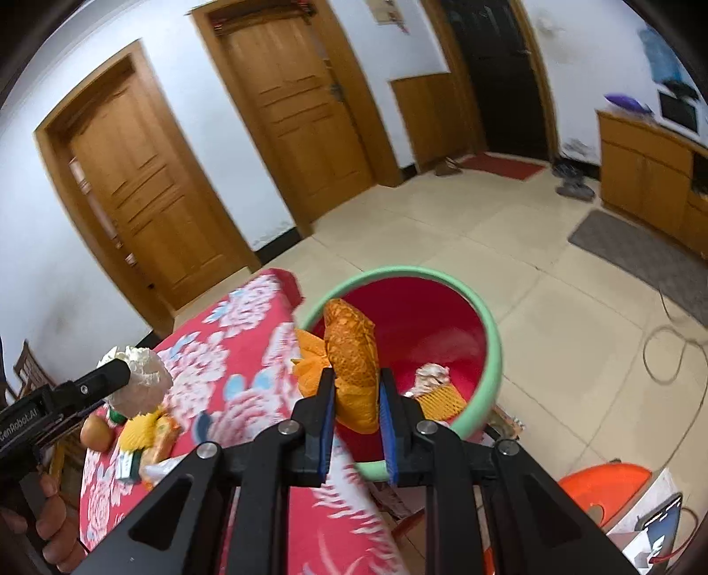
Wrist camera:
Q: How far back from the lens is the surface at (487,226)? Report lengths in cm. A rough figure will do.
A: About 126 cm from the camera.
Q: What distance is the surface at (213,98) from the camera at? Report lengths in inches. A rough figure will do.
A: Estimated at 45 in.
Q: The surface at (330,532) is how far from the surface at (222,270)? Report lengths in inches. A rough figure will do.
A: ~83 in
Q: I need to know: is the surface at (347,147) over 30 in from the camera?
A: yes
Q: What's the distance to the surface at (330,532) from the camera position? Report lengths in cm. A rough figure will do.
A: About 14 cm.
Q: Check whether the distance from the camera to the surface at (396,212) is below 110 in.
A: yes
